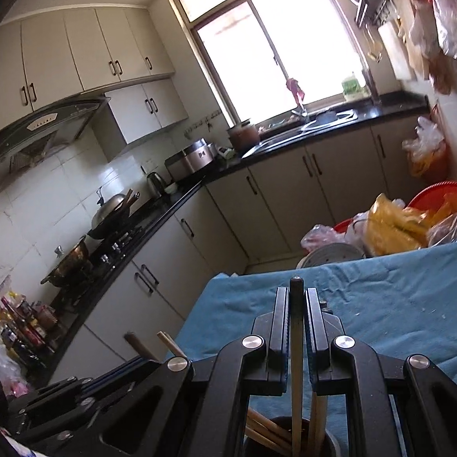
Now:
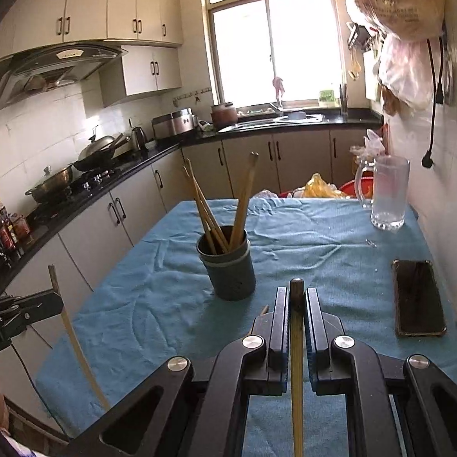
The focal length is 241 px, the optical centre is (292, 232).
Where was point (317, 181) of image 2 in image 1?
[383, 202]
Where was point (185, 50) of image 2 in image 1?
[179, 77]
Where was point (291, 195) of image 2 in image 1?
[352, 229]
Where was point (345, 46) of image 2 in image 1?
[354, 26]
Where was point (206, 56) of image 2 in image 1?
[205, 78]
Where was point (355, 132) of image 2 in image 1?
[400, 123]
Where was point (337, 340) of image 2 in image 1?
on the gripper
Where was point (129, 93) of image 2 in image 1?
[129, 141]
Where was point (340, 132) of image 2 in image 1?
[382, 127]
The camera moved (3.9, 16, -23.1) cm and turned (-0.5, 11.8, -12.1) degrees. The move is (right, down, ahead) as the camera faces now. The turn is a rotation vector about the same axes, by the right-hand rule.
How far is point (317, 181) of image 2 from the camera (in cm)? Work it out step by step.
Same point in image 1: (383, 202)
Lens distortion: too large to triangulate
Depth by eye ≈ 95.9 cm
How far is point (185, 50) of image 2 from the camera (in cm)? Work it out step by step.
Same point in image 1: (179, 77)
Lens distortion: too large to triangulate
Depth by eye ≈ 158.8 cm
